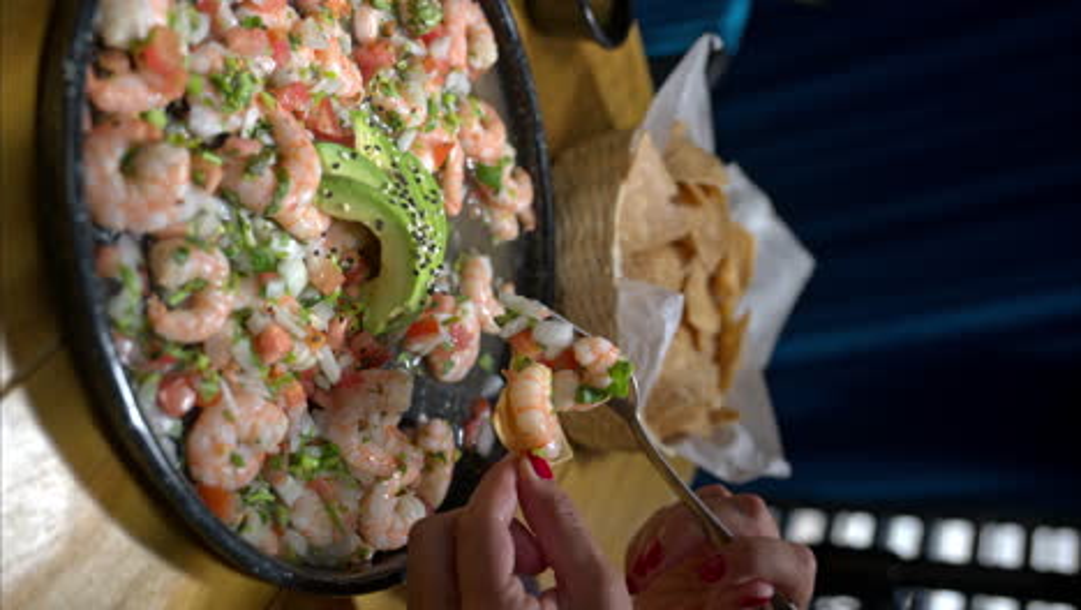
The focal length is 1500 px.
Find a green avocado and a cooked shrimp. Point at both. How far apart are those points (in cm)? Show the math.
Green avocado: at (386, 218), depth ~ 61.1 cm
Cooked shrimp: at (296, 174), depth ~ 57.6 cm
Difference across the image ~ 3.4 cm
Depth difference = 61.1 - 57.6 = 3.5 cm
Straight-line distance = sqrt(difference across the image**2 + depth difference**2) = sqrt(3.4**2 + 3.5**2) = 4.9 cm
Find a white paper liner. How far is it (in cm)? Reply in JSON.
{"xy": [761, 294], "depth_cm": 92.6}
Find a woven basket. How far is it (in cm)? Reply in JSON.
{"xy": [592, 262], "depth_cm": 74.7}
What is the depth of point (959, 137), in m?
0.992
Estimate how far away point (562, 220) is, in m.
0.765
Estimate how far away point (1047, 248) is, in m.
0.982
